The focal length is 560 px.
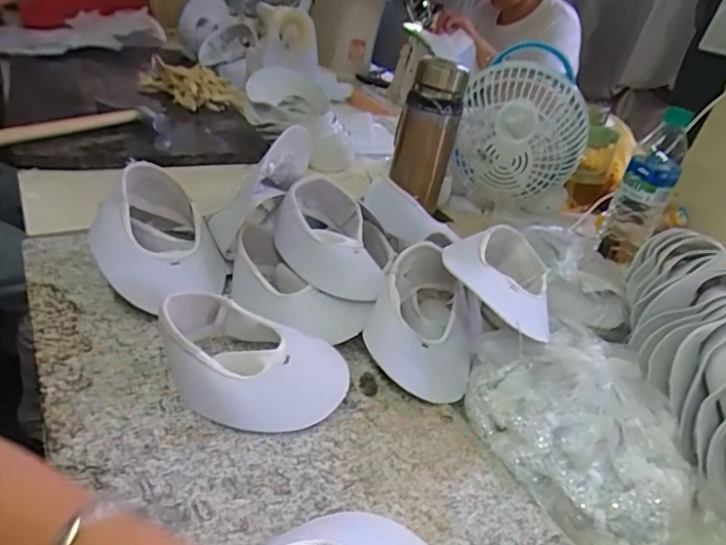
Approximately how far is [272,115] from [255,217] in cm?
33.8

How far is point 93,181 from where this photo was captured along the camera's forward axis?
2.547 ft

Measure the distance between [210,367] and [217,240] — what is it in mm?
193

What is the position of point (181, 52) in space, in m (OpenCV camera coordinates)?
(-0.461, -0.560, 1.426)

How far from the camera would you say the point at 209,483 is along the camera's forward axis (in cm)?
37.9

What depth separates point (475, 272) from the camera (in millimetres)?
516

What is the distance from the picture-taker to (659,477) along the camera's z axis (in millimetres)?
417

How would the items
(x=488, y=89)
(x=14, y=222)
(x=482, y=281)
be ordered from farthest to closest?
(x=14, y=222) > (x=488, y=89) > (x=482, y=281)

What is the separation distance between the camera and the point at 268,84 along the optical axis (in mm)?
1005

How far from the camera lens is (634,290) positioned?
62.5 cm

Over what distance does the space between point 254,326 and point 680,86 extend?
726 millimetres

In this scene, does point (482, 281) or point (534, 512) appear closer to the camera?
point (534, 512)

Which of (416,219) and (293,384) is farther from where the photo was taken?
(416,219)

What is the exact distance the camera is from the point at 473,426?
461 millimetres

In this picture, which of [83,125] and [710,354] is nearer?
[710,354]

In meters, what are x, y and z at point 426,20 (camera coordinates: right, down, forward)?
(0.157, -0.616, 1.372)

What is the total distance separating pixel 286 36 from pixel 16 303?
0.68 metres

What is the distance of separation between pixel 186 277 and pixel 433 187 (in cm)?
38.9

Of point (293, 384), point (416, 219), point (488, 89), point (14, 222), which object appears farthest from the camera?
point (14, 222)

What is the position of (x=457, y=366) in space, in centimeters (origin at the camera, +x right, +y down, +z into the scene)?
(8.9, 8.9, 53.2)

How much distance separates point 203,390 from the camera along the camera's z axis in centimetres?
43.0

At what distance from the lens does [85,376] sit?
17.49 inches

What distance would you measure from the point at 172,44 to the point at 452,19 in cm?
73.2
